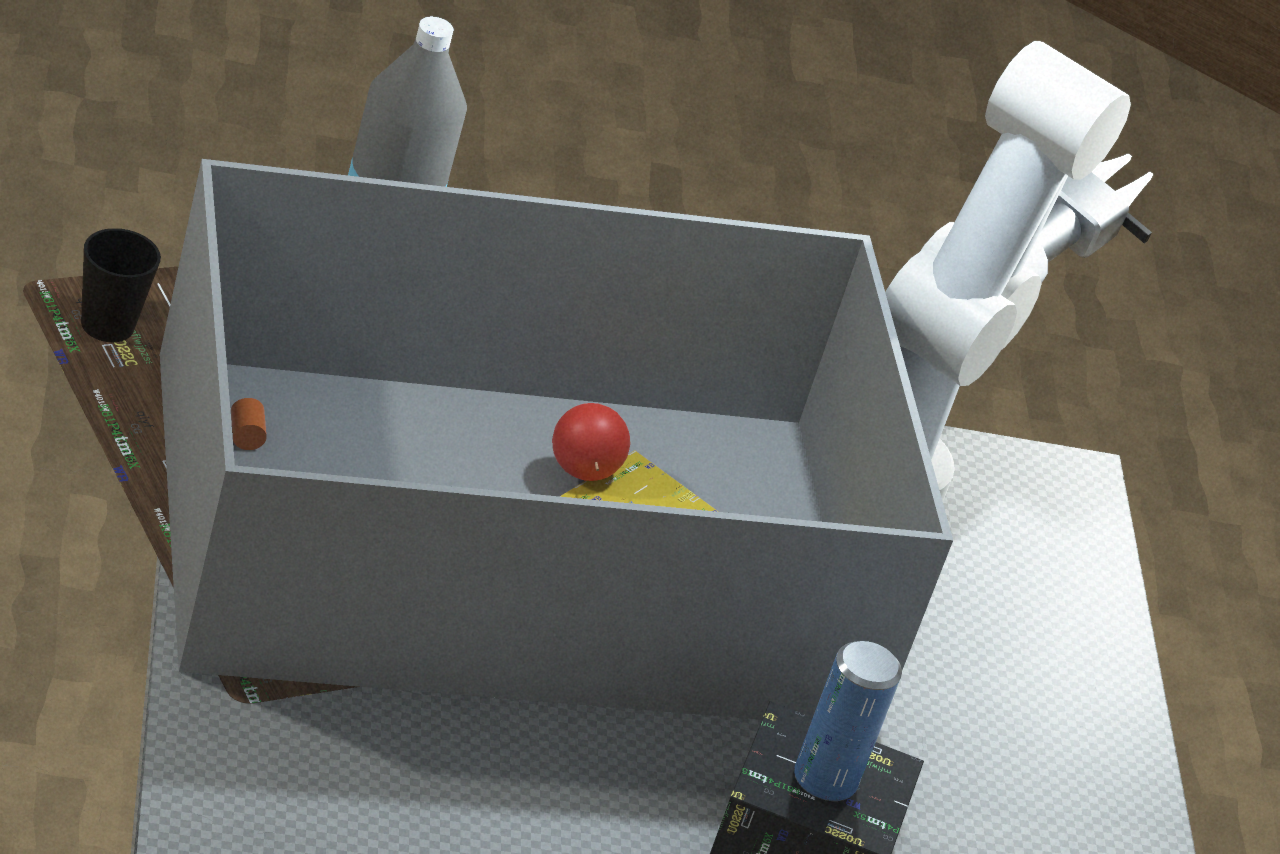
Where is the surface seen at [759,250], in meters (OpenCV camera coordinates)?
(0.106, -0.156, 3.541)

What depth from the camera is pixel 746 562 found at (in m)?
3.25

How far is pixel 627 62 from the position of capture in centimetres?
576.0

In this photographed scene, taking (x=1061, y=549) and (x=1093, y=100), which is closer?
(x=1093, y=100)

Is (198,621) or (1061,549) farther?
(1061,549)

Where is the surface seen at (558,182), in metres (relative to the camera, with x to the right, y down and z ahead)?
(-0.112, -0.336, 5.496)

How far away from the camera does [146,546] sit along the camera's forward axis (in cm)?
473.9

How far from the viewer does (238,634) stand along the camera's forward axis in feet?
10.58

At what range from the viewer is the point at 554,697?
3.32 meters

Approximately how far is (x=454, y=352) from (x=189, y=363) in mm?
304

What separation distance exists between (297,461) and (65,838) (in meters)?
1.03

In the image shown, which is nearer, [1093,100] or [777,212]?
[1093,100]

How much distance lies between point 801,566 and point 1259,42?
9.779 ft

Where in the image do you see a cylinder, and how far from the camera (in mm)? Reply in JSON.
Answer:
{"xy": [248, 424], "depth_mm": 3449}

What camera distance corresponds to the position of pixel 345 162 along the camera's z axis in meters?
5.41

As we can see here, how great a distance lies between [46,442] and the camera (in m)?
4.84

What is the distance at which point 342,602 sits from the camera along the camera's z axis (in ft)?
10.55

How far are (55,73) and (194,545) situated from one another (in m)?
2.29
